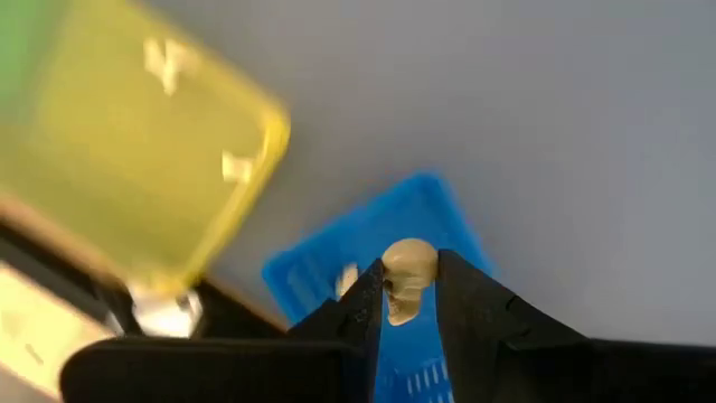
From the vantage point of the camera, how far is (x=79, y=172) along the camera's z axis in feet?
0.826

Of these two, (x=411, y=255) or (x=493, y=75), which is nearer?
(x=411, y=255)

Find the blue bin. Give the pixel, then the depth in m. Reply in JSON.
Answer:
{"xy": [369, 241], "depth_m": 0.247}

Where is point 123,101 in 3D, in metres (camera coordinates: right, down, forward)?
(-0.162, -0.071, 0.245)

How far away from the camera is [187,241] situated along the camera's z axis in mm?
259

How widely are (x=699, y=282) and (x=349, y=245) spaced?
23.6 cm

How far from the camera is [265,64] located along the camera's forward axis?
232 millimetres

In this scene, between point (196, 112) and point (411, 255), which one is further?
point (196, 112)

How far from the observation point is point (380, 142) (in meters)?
0.238

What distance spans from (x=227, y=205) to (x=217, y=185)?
0.016 metres

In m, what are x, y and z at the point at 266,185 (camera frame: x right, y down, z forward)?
(-0.066, -0.014, 0.253)

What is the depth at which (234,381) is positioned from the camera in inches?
1.40

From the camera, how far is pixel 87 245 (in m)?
0.221

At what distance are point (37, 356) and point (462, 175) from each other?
1.255 feet

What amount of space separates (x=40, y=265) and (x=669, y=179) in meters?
0.440

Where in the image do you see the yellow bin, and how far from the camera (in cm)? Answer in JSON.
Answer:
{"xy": [168, 146], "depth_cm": 25.1}

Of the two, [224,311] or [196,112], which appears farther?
[224,311]

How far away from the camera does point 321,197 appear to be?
0.825ft

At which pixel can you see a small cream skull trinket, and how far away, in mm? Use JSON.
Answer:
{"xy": [407, 280], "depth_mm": 101}

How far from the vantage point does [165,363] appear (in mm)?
35
